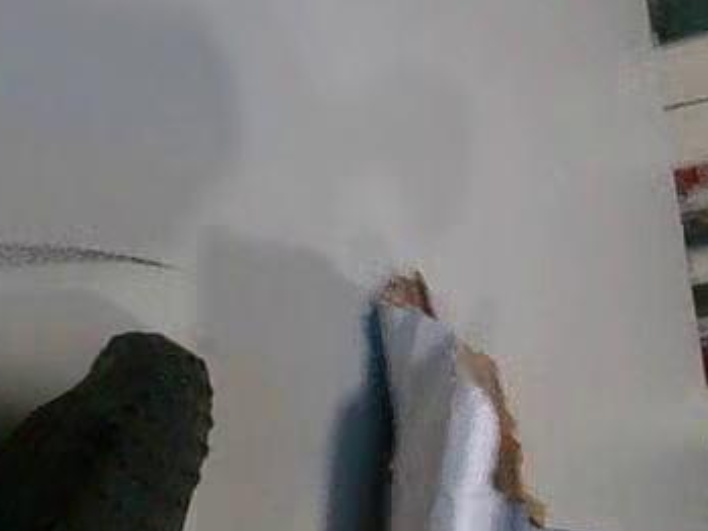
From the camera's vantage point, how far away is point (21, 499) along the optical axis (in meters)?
0.067

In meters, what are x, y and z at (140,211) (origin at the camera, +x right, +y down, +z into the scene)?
(-0.028, -0.007, 0.114)

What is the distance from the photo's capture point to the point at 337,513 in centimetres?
13.4

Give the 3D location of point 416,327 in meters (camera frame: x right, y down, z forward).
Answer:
(0.012, 0.012, 0.151)

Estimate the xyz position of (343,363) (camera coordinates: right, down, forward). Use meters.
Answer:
(-0.002, 0.018, 0.148)

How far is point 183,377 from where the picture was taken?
8.7cm

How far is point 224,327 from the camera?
0.404 feet

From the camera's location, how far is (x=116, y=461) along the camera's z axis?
7.3 cm

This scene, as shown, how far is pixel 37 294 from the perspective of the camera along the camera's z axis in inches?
3.83

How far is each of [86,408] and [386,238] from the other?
0.105 m

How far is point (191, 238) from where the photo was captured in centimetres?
12.2

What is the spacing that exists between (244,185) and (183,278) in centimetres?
2.3

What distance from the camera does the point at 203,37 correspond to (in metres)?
0.133

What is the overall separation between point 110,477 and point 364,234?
10.0 centimetres

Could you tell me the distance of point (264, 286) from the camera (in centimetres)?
13.3
